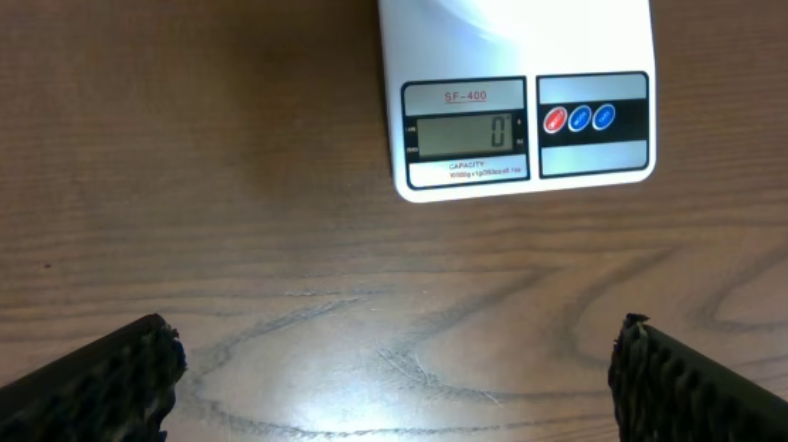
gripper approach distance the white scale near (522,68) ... 0.18m
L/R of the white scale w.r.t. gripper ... Right
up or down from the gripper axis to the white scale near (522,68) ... Up
